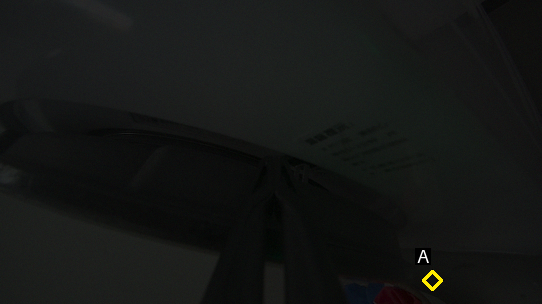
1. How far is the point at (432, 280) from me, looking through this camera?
416 mm or so.
